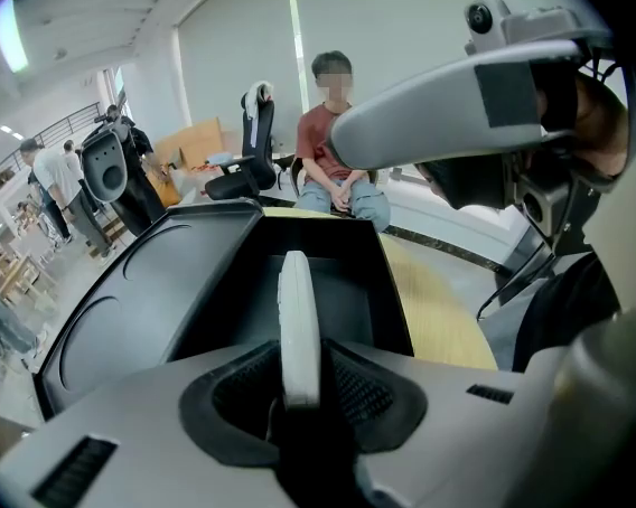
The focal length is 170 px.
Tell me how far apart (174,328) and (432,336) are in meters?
0.21

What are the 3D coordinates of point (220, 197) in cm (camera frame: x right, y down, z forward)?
(-75.9, -45.3, 117.2)

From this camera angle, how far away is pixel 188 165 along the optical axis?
2084mm

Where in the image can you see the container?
(355, 293)

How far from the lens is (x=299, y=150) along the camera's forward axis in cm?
98.6

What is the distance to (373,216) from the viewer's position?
2.806 ft

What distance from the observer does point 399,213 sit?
1.35 m

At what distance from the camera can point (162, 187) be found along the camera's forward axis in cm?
146.6

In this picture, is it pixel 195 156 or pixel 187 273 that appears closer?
pixel 187 273

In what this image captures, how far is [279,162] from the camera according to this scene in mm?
1682

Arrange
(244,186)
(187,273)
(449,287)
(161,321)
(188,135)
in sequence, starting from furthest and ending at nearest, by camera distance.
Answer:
1. (188,135)
2. (244,186)
3. (449,287)
4. (187,273)
5. (161,321)

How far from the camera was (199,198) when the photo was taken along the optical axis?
1712 mm

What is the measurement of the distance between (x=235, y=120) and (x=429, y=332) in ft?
8.26

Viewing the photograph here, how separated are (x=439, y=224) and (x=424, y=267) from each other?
1366 mm

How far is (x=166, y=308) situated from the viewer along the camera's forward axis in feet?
0.27

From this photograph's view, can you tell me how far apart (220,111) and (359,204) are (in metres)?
2.23

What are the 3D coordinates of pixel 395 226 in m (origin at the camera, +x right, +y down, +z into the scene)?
(0.685, -0.243, 1.436)

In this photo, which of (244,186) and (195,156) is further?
(195,156)
